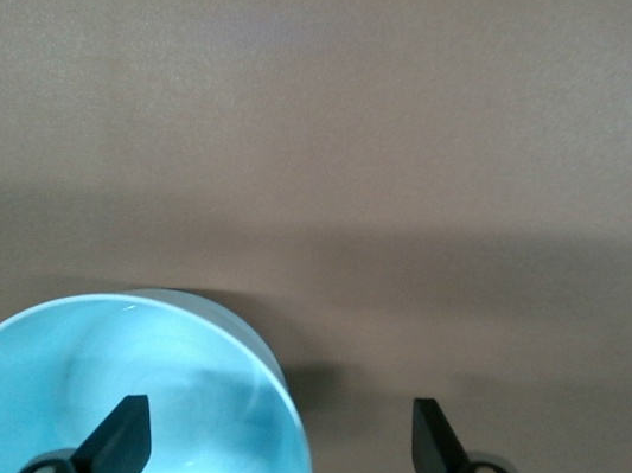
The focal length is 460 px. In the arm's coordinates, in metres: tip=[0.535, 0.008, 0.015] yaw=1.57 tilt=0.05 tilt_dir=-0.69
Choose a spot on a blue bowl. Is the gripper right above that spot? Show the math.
Blue bowl: at (171, 407)
Where the gripper would land: (290, 383)
Gap right in the picture ~ -0.049 m
Gap up in the picture ~ -0.011 m
Picture right, in the arm's axes = (cos(yaw), sin(yaw)) = (cos(1.57), sin(1.57)) = (0.001, 1.000)
Picture up, in the arm's axes = (-sin(yaw), cos(yaw)) = (-1.000, 0.001)
Move = gap right * picture right + gap up * picture up = -0.049 * (0.001, 1.000) + (-0.011) * (-1.000, 0.001) = (0.011, -0.049) m
Goal = tip + move = (0.535, 0.008) + (0.011, -0.049) = (0.546, -0.041) m
Length of the move = sqrt(0.011**2 + (-0.049)**2) = 0.050 m
Lined up (within 0.02 m)? 0.050 >= 0.02, so no
